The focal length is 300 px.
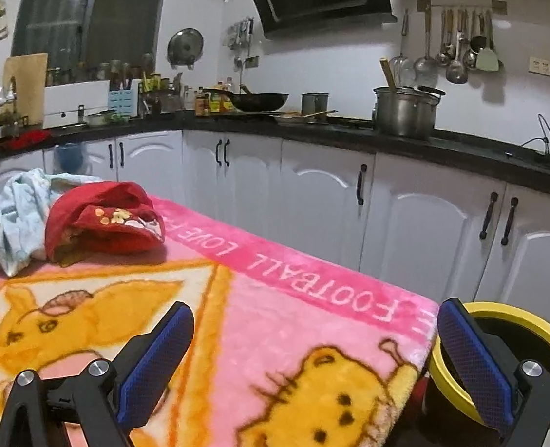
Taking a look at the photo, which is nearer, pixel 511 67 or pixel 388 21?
pixel 511 67

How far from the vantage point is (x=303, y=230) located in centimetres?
113.0

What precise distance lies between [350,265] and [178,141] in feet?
4.025

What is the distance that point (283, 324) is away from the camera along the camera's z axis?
33.3cm

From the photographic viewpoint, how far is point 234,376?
10.15 inches

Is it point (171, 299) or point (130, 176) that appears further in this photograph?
point (130, 176)

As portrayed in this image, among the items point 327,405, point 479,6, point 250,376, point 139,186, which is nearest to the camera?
point 327,405

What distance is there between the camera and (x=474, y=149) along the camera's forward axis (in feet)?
2.549

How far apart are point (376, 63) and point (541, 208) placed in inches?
43.04

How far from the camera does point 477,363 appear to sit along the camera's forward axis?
0.071 m

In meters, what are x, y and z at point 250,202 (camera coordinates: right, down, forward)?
(-0.109, -0.094, 1.336)

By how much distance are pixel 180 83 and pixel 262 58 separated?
65.8 centimetres

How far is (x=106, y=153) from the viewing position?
1.380 metres

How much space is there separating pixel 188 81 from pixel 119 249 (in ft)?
6.657

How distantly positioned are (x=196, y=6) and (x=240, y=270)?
93.73 inches

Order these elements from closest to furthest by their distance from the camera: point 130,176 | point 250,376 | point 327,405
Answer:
1. point 327,405
2. point 250,376
3. point 130,176

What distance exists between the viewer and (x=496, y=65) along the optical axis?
0.807 m

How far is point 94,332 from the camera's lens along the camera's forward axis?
28.9 cm

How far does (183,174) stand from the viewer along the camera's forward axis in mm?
1734

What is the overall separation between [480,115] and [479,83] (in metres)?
0.142

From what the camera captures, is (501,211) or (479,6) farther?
(479,6)

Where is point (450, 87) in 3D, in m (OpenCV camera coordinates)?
(0.749, -0.606, 1.052)

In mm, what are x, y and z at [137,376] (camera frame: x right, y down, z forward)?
(-41, 43, 71)
